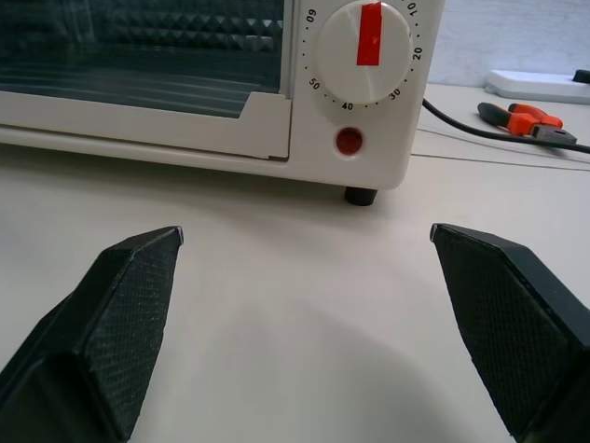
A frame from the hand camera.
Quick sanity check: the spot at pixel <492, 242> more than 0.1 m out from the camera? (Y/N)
N.
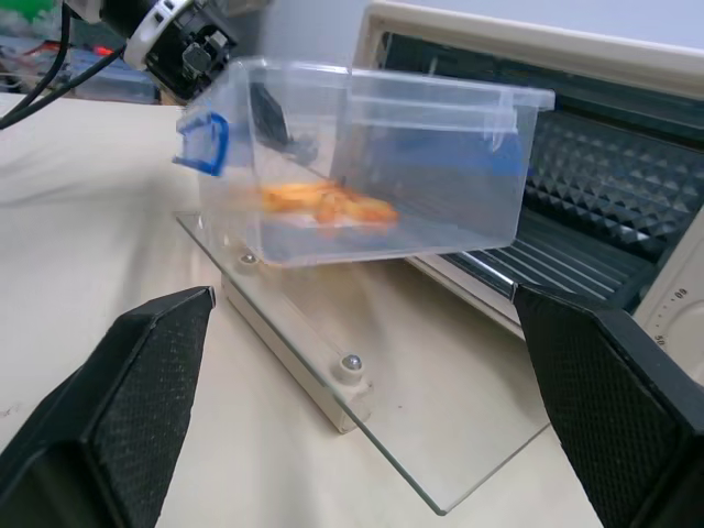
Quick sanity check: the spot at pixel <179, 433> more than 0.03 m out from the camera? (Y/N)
Y.
